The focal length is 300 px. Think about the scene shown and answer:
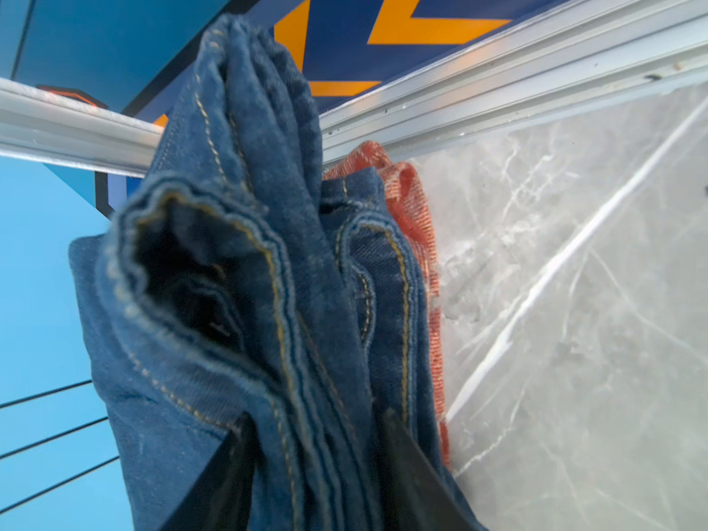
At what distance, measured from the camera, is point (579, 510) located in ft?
0.45

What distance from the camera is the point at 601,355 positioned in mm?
132

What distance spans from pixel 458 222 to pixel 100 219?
0.30 meters

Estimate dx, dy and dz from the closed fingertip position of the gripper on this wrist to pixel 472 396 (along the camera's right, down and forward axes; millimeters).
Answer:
(71, 13, 63)

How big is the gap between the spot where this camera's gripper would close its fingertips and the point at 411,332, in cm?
4.4

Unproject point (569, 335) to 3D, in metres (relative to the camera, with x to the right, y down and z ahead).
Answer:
(0.088, 0.027, 0.137)

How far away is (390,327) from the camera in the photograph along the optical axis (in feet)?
0.36

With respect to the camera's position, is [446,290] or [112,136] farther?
[112,136]

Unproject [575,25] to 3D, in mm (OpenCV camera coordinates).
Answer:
(109, -112, 161)

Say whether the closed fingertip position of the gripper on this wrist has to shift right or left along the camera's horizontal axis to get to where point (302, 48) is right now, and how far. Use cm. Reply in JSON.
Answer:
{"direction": "left", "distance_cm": 1.9}

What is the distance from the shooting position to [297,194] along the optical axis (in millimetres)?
85

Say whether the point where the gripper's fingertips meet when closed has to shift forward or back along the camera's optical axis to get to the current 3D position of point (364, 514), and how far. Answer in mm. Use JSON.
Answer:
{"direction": "back", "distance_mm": 17}

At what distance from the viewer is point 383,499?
8.1 cm

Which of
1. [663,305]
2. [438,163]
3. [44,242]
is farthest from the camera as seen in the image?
[44,242]

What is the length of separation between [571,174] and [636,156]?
19 millimetres

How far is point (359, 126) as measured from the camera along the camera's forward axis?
0.779 ft

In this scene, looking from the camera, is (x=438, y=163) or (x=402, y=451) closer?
(x=402, y=451)

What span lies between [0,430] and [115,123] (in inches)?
9.40

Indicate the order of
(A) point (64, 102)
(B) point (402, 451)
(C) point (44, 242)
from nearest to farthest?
(B) point (402, 451)
(A) point (64, 102)
(C) point (44, 242)

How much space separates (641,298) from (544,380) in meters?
0.05

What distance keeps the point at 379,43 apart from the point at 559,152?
119 mm

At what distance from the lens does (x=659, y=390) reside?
12.4 centimetres

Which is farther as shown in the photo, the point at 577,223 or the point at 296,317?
the point at 577,223

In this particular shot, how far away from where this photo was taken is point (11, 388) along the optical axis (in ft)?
0.65

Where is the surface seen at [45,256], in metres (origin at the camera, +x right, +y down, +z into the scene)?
(-0.255, -0.006, 0.216)

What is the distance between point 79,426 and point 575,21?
0.43 m

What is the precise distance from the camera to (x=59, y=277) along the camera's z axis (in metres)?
0.22
